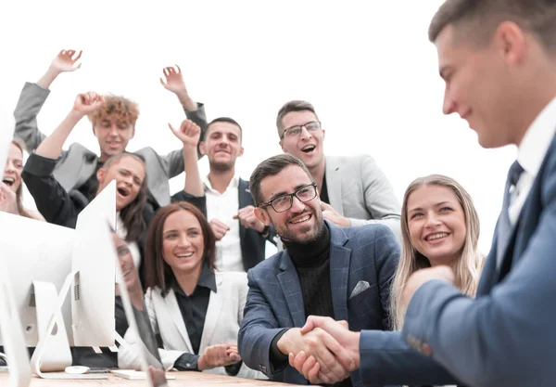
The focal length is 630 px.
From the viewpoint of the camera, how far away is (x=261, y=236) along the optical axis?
297 cm

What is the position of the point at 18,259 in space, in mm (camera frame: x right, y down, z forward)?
(-609, 155, 1486)

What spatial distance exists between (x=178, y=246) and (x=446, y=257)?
1.17 metres

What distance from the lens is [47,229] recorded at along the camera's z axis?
155 cm

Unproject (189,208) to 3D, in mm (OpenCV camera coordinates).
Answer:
(-388, 65, 2775)

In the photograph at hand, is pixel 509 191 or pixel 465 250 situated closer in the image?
pixel 509 191

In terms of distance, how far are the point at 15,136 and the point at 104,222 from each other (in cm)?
186

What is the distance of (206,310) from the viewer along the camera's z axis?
2613mm

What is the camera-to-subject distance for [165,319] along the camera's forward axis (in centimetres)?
253

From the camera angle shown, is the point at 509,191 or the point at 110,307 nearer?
the point at 509,191

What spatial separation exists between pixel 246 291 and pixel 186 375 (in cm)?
76

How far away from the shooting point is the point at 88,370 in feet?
5.94

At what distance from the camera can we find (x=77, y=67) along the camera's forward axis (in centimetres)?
336

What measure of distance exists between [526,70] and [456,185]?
1381 millimetres

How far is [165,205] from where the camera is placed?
301 cm

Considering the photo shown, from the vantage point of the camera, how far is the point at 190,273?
2691mm

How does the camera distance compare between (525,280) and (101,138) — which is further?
(101,138)

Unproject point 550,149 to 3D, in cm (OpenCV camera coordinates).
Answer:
(29, -5, 66)

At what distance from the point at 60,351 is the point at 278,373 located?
65 centimetres

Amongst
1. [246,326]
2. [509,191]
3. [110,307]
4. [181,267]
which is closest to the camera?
[509,191]

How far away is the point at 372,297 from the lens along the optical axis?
77.7 inches

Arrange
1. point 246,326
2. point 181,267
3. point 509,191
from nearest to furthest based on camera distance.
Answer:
point 509,191
point 246,326
point 181,267

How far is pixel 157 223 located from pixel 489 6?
85.2 inches
